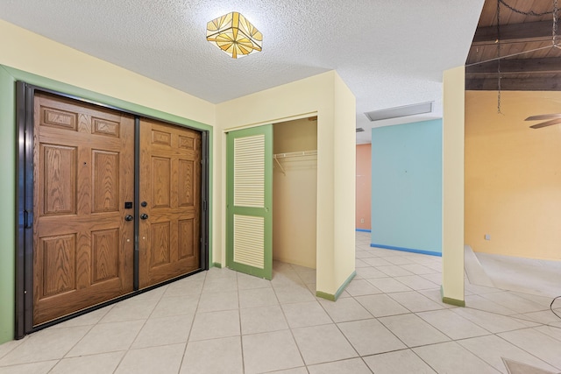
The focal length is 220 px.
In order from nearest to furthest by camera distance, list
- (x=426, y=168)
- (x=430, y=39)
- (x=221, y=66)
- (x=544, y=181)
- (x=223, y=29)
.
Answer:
(x=223, y=29) < (x=430, y=39) < (x=221, y=66) < (x=544, y=181) < (x=426, y=168)

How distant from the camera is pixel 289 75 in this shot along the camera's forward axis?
8.60 ft

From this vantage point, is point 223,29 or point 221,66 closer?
point 223,29

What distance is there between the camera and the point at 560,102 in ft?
8.95

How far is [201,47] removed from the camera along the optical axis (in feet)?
6.82

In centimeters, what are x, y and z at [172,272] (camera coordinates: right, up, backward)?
(-148, -117, -298)

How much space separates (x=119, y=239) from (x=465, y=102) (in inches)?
164

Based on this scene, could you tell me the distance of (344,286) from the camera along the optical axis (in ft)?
9.05

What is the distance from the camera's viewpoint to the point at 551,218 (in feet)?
9.78

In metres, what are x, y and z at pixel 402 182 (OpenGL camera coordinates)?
(2.58, 0.09, -4.61)

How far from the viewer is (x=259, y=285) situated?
2873 mm

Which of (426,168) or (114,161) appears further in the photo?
(426,168)

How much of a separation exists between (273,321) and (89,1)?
2961 mm

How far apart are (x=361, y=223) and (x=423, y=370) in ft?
18.1

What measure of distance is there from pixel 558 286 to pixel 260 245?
374 centimetres

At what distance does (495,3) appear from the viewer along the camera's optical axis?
1990 mm

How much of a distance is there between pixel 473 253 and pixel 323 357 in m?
3.20

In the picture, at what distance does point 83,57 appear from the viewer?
85.9 inches

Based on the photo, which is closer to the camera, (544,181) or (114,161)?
(114,161)

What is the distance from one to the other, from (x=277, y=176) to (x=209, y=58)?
83.7 inches

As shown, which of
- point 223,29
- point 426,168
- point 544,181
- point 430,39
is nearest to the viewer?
point 223,29

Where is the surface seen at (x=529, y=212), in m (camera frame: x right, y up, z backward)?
(3.63, -0.37, -3.18)

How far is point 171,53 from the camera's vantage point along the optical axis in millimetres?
2186
